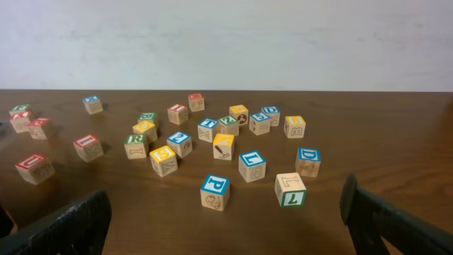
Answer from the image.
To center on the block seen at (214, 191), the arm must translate left.
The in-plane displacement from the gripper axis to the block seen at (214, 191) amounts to 13 mm to the left and 117 mm down.
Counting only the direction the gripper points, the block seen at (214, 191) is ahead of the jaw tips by 150 mm.
